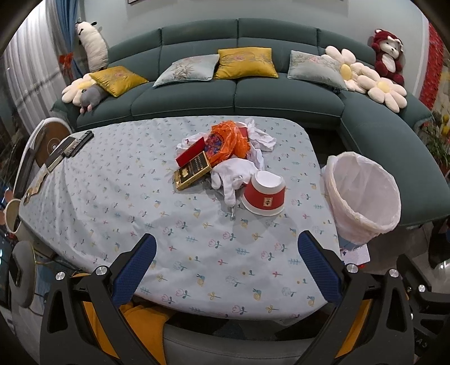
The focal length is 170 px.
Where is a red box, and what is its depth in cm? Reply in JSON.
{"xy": [197, 147], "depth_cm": 41.8}
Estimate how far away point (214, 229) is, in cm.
32.3
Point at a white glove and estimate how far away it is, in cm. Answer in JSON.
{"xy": [236, 171], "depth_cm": 36.5}
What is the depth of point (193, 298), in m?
0.24
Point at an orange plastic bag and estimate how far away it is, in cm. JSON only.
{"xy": [225, 141], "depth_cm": 38.1}
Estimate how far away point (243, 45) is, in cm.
111.3
